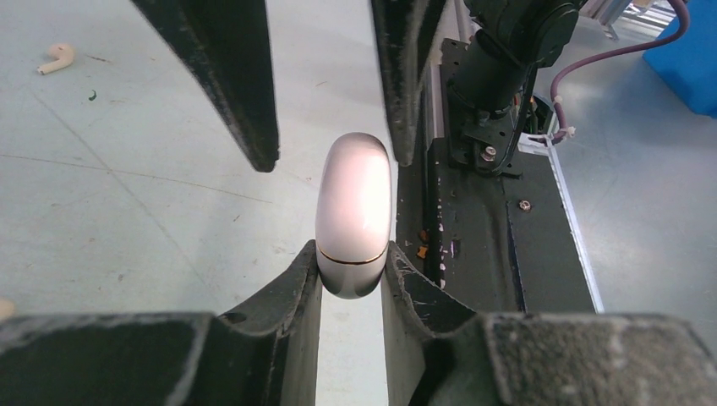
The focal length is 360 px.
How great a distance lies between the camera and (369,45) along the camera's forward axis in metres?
0.41

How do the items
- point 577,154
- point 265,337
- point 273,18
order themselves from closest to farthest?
point 265,337
point 577,154
point 273,18

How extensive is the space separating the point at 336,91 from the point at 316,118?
45 millimetres

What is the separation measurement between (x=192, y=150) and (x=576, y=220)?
32.3cm

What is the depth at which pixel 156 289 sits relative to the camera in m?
0.21

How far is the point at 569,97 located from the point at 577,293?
0.871 ft

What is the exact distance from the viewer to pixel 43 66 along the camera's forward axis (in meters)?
0.28

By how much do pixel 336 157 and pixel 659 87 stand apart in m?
0.58

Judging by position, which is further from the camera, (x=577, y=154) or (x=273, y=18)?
(x=273, y=18)

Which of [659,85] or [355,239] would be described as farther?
[659,85]

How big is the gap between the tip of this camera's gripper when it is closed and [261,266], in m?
0.11

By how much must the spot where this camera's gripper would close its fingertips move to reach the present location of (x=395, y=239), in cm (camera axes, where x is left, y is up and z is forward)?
(-2.9, -1.0, 13.1)

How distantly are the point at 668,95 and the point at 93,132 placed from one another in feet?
2.15

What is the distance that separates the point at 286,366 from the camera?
0.06 metres

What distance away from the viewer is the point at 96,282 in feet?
0.68

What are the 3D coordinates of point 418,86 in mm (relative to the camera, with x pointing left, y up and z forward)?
(-18, 36, 113)

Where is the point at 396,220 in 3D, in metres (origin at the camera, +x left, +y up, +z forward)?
(-0.027, -0.013, 0.284)

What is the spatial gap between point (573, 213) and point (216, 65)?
1.044 ft

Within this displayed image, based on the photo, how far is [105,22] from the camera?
335mm

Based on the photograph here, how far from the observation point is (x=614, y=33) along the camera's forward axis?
0.56 m

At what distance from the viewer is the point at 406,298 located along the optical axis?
0.09m

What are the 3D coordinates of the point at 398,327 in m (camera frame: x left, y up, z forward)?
(-0.009, -0.029, 0.084)

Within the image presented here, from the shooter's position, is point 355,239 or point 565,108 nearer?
point 355,239

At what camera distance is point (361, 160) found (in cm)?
11.3

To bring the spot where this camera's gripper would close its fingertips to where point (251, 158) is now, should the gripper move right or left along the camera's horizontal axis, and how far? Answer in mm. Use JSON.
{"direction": "left", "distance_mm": 37}

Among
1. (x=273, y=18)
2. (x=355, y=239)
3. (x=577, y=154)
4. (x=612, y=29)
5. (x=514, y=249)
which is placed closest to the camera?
(x=355, y=239)

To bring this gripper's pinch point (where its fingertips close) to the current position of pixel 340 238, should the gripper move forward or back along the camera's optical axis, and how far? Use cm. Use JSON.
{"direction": "back", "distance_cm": 4.7}
